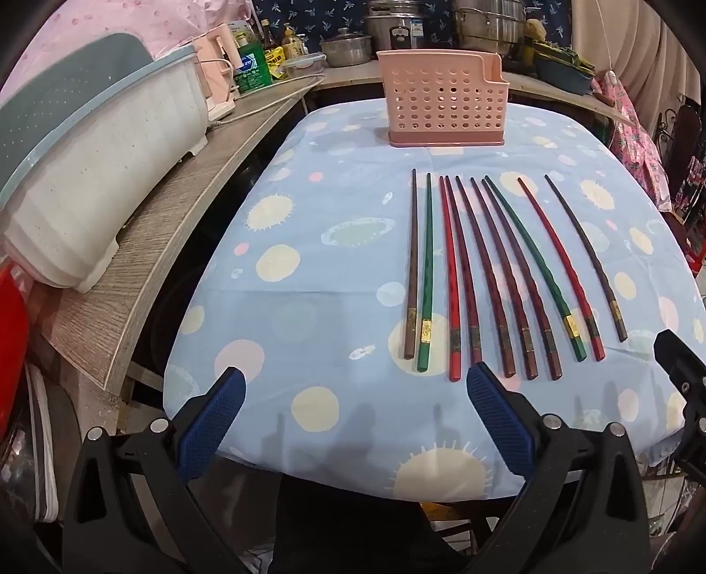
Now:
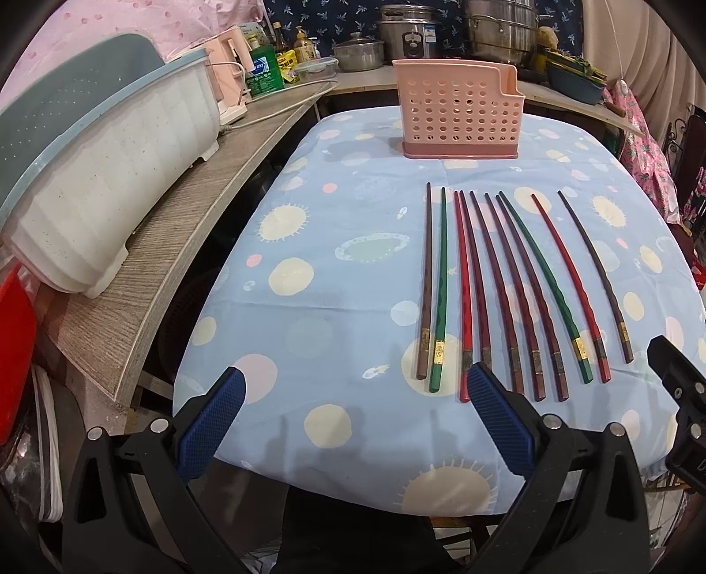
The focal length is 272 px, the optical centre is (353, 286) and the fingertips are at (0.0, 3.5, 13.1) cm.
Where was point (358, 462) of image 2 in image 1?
[348, 446]
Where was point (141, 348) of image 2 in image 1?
[131, 336]
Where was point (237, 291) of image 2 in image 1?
[225, 279]
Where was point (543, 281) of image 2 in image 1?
[531, 261]
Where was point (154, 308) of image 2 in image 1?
[143, 296]
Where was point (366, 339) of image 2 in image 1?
[352, 320]
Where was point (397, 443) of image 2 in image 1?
[387, 425]
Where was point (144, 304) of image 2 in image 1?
[134, 293]
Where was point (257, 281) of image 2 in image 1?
[244, 269]
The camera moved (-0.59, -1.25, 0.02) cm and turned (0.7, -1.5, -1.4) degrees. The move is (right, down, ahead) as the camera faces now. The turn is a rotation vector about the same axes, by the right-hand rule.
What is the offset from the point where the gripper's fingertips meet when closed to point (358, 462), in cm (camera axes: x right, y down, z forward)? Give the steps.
Same point in image 1: (348, 446)
Lens distortion: too large to triangulate
Depth ≈ 15.9 cm
Right of the camera ≈ 0.3 cm
Down from the camera ≈ 12.1 cm
Offset = (right, down, depth) - fingertips = (0.3, 12.1, 15.9) - (0.0, 3.5, 13.1) = (0.3, 8.6, 2.8) cm
Would the fingertips close on that exact spot? no
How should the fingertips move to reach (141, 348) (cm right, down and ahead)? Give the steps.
Same point in image 1: (131, 336)
Lens distortion: too large to triangulate
Depth ≈ 17.8 cm
Right of the camera ≈ -18.4 cm
Down from the camera ≈ 5.4 cm
Offset = (right, down, depth) - fingertips = (-18.4, 5.4, 17.8) - (0.0, 3.5, 13.1) = (-18.4, 1.9, 4.7) cm
Would the fingertips close on that exact spot? no
